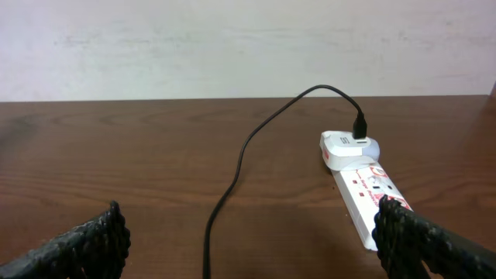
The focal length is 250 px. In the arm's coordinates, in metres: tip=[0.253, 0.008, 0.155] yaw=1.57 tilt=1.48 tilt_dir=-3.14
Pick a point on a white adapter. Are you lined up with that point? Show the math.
White adapter: at (350, 154)
Where the gripper would land, going straight down: below the image
Error right in the image ≈ 0.130 m
Error up in the image ≈ 0.205 m
Image right, in the arm's axes = (cos(yaw), sin(yaw)) = (cos(1.57), sin(1.57)) = (0.001, 1.000)
Image up, in the arm's axes = (-sin(yaw), cos(yaw)) = (-1.000, 0.001)
Move = error right · image right + error up · image up = 0.130 · (0.001, 1.000) + 0.205 · (-1.000, 0.001) = (-0.205, 0.130) m
New position = tip + move = (0.253, 0.008) + (-0.205, 0.130) = (0.048, 0.138) m
Distance to move = √((-0.205)² + 0.130²) = 0.243 m
Lined up (within 0.02 m)? 0.243 ≥ 0.02, so no
